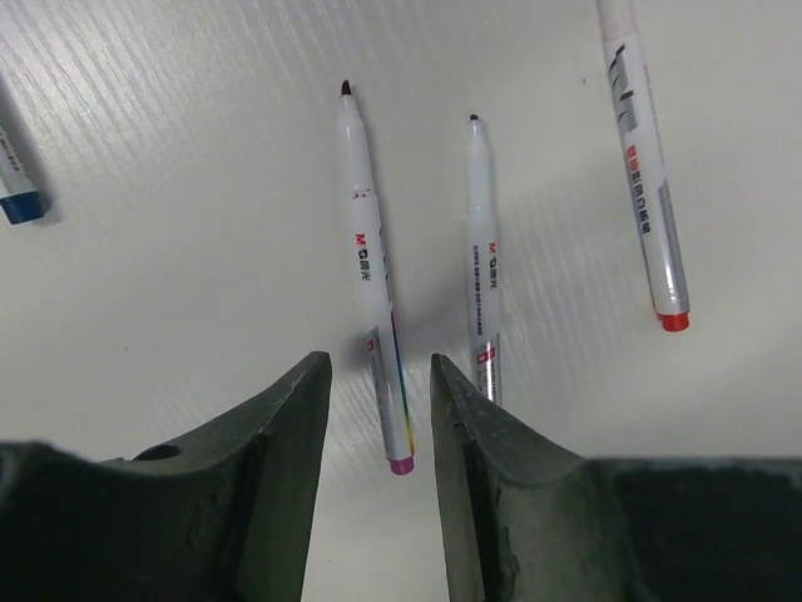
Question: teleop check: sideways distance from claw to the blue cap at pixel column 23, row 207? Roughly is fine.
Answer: 11 centimeters to the left

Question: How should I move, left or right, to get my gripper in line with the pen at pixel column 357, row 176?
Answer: Left

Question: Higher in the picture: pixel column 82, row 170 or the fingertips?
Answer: Pixel column 82, row 170

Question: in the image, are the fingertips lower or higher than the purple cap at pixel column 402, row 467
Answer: Higher

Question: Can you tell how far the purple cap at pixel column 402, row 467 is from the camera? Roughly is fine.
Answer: 18 centimeters

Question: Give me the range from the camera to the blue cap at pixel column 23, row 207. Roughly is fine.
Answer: 14 centimeters

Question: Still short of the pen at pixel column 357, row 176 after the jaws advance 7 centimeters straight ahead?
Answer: No

